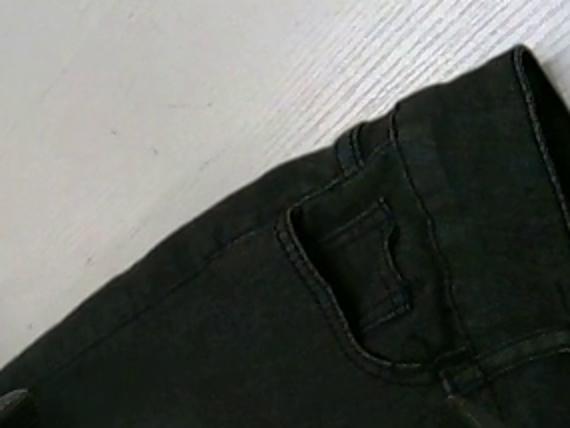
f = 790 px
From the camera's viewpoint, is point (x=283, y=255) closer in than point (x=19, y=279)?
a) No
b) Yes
b)
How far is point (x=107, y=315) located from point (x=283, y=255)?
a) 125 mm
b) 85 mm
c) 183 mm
a)
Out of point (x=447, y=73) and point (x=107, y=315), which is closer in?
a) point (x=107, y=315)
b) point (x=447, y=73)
b)
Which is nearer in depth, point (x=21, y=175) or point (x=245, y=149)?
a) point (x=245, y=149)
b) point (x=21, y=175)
a)
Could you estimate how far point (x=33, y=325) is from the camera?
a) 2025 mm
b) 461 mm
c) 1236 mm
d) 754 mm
b)
